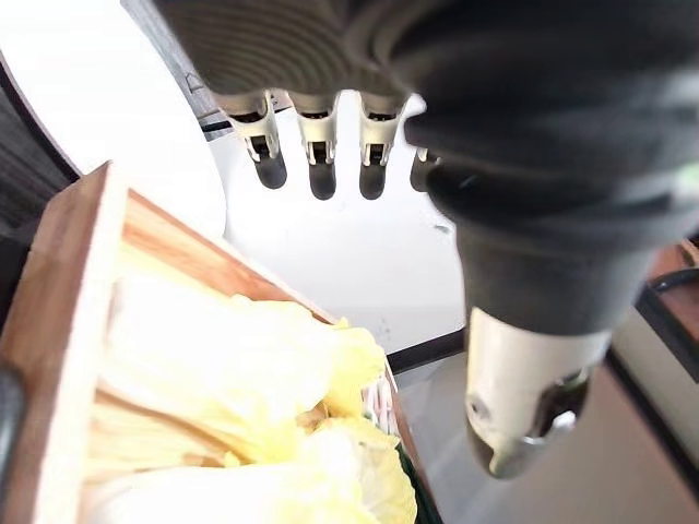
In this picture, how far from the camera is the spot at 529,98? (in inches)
About 2.0in
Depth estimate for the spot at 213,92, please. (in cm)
About 9.7cm
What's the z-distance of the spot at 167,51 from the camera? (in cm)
About 95.9cm
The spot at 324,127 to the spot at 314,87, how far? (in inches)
About 2.9in
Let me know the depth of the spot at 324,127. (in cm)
About 16.2cm
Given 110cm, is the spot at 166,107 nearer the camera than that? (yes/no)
Yes
